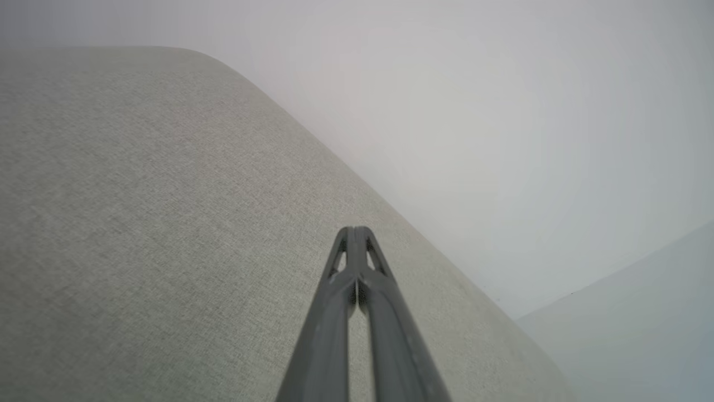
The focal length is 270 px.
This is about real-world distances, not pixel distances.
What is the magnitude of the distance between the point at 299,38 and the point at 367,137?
0.239 meters

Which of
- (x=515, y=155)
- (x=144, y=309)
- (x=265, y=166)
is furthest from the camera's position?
(x=515, y=155)

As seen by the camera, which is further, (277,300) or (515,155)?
(515,155)

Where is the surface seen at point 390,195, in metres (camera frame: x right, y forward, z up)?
(0.082, 0.683, -0.008)

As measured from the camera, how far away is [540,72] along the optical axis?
0.492 meters

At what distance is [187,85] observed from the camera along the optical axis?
0.310m

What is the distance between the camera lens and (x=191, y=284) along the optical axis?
177 millimetres

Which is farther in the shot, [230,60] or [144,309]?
[230,60]

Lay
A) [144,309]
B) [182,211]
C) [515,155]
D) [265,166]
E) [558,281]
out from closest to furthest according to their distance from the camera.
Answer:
[144,309]
[182,211]
[265,166]
[515,155]
[558,281]

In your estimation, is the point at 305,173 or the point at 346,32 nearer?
the point at 305,173

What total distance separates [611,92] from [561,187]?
21.7 centimetres

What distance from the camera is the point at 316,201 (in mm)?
313

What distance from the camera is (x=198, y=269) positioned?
7.28 inches

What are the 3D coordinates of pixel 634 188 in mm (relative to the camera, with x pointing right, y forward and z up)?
(621, 591, 9)

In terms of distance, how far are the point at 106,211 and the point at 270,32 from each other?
487 millimetres

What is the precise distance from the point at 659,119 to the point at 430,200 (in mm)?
464

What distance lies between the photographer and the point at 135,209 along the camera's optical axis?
0.182 meters

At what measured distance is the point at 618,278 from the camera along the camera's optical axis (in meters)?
0.718

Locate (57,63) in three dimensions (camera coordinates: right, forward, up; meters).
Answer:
(-0.251, 0.212, 0.108)

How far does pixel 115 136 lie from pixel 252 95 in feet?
0.728

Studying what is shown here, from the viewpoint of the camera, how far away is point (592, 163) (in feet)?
1.880

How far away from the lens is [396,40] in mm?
505

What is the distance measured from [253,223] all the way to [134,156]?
4.04 inches
